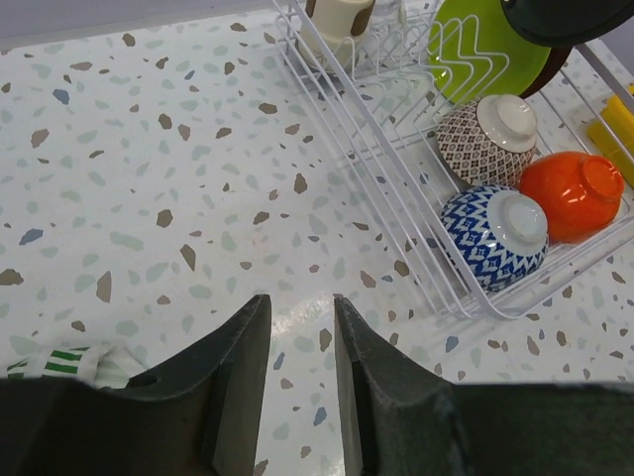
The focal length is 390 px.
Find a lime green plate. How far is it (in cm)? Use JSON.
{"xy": [493, 32], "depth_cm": 44.3}
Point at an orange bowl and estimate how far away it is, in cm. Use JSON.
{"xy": [578, 187], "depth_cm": 40.2}
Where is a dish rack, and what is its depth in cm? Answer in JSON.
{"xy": [379, 104], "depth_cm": 47.7}
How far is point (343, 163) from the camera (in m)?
0.436
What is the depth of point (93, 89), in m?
0.401
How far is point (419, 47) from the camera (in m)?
0.533
